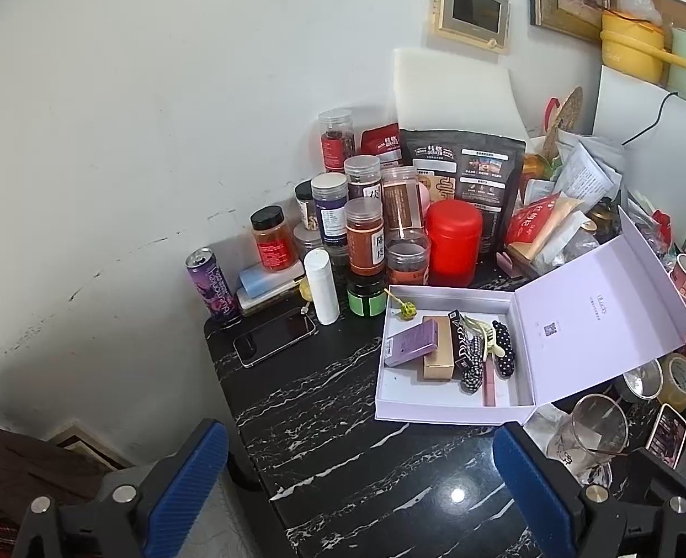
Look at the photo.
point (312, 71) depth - 50.3 cm
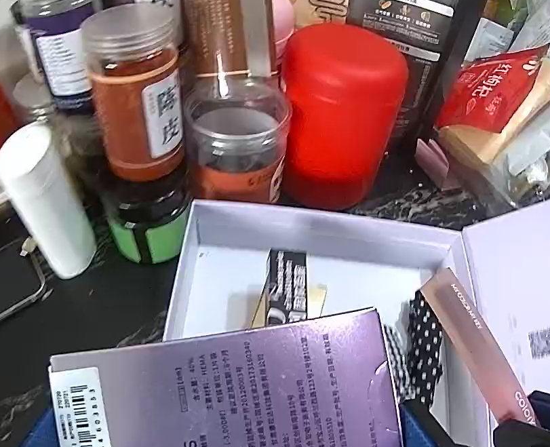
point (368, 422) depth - 9.6 cm
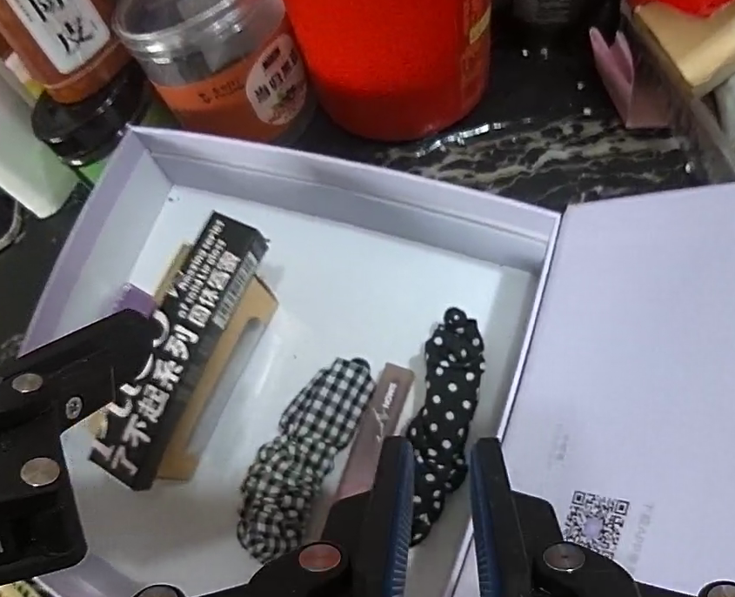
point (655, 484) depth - 12.0 cm
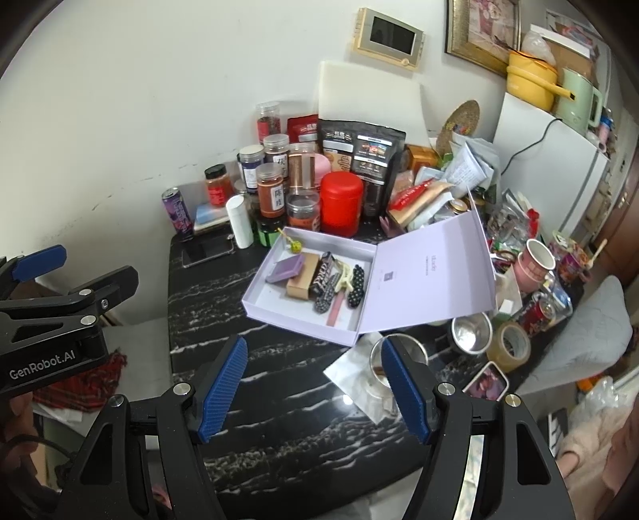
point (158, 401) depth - 6.4 cm
